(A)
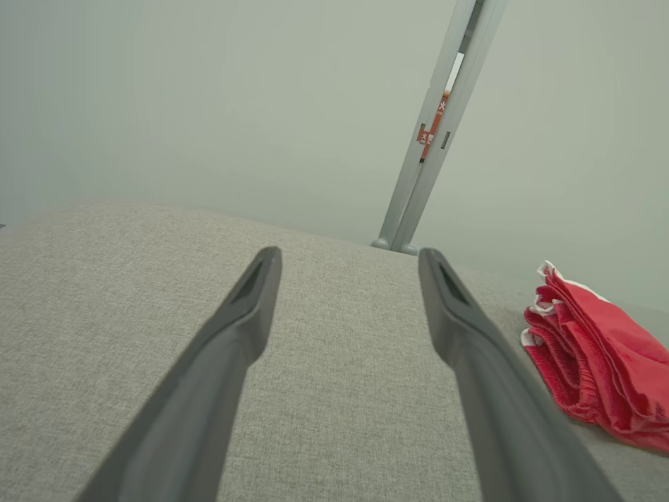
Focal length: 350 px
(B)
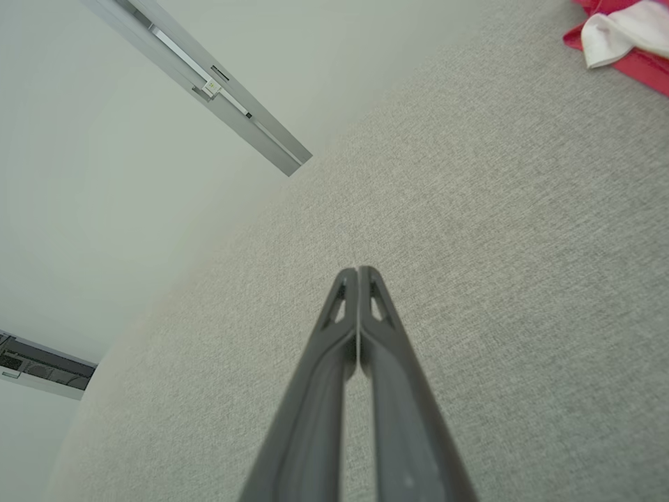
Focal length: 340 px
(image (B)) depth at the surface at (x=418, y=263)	21 cm
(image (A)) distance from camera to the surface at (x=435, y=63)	61 cm
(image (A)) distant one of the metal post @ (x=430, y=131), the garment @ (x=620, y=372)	the metal post
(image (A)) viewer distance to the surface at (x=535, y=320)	34 cm
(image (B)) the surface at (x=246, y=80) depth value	65 cm
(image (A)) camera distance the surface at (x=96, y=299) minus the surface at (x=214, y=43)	-32 cm
